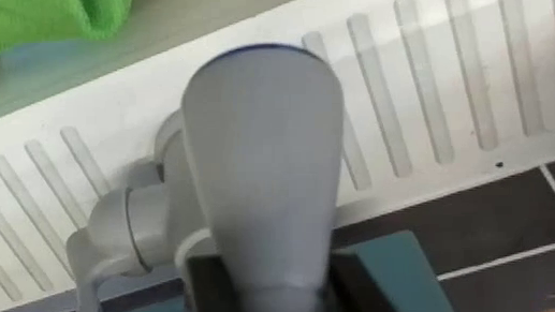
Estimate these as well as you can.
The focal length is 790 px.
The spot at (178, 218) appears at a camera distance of 0.292 m.
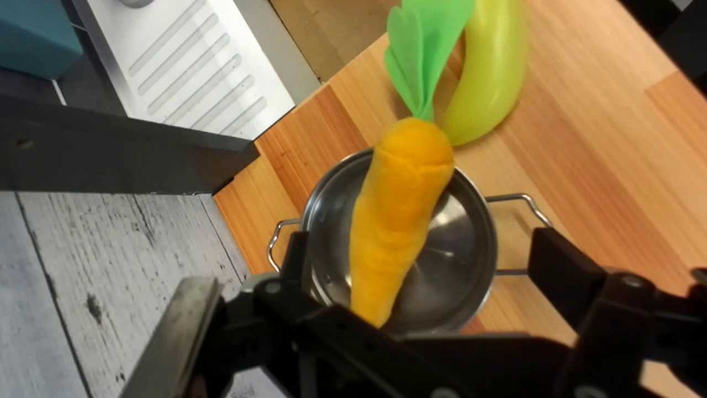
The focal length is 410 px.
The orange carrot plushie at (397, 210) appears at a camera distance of 0.176 m.
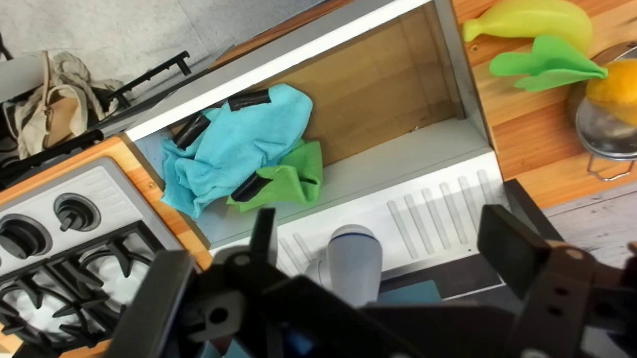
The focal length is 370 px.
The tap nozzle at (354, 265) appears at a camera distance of 0.375 m.
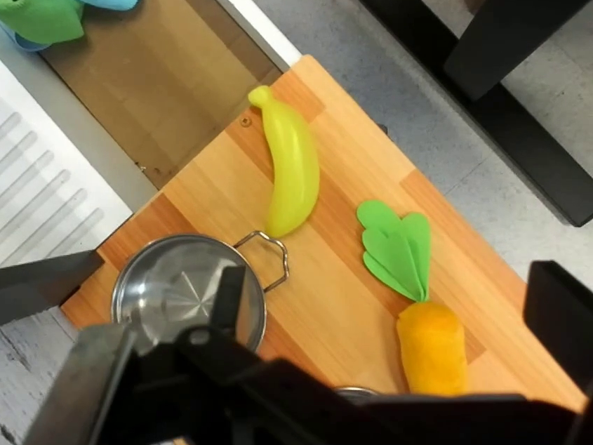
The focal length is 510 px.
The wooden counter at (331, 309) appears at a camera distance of 0.348 m.
